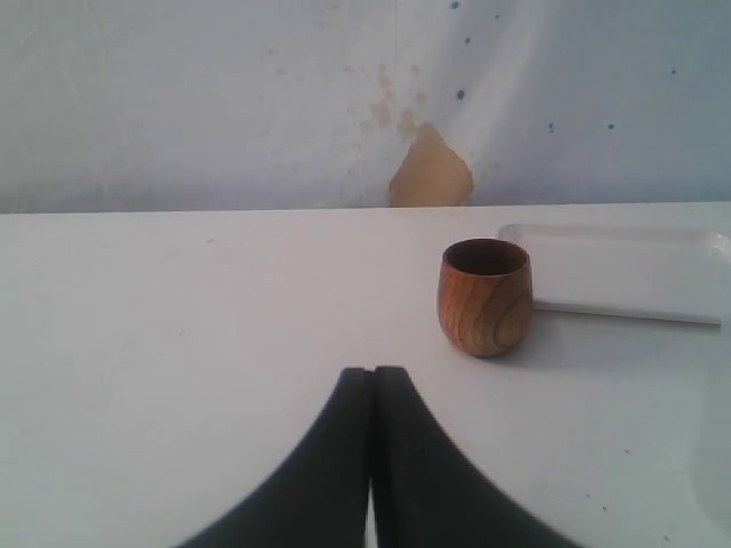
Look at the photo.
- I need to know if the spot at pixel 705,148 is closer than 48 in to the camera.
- Yes
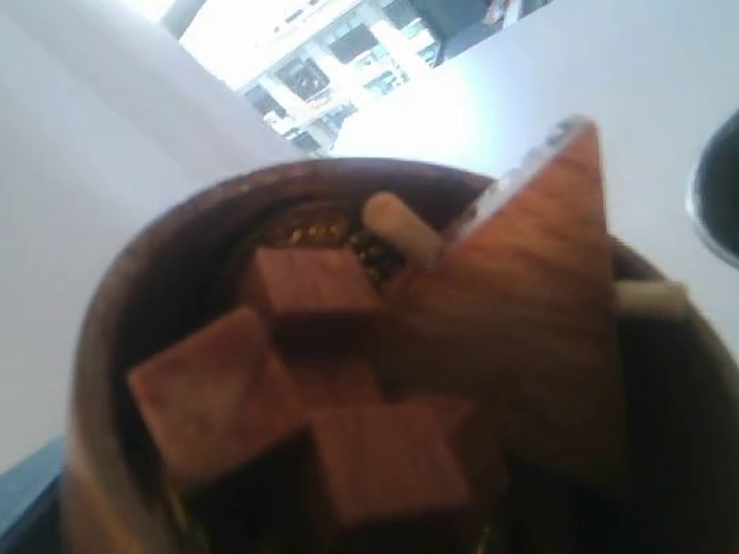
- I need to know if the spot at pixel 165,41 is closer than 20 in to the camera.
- No
